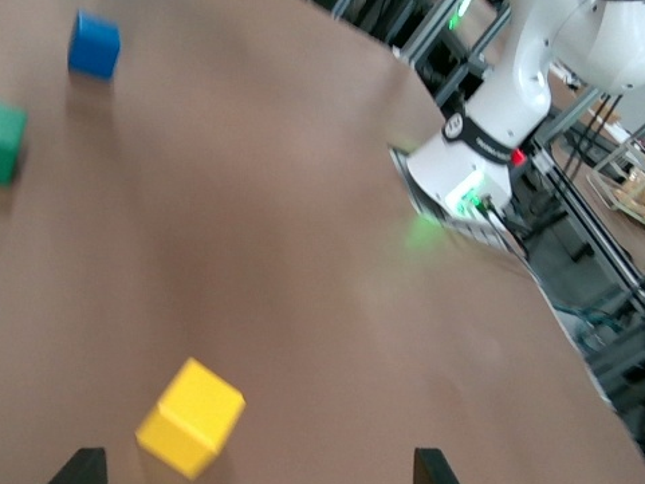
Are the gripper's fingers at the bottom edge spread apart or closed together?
Spread apart
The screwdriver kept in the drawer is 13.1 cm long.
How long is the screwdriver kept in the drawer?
The screwdriver is 13.1 cm long.
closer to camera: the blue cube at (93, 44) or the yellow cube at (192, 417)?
The yellow cube.
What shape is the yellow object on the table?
The yellow object is shaped like a cube.
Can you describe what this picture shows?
A tilted view from above a brown tabletop shows yellow, blue and green blocks, with a white robot arm mounted near the table's edge and two dark gripper tips at the bottom.
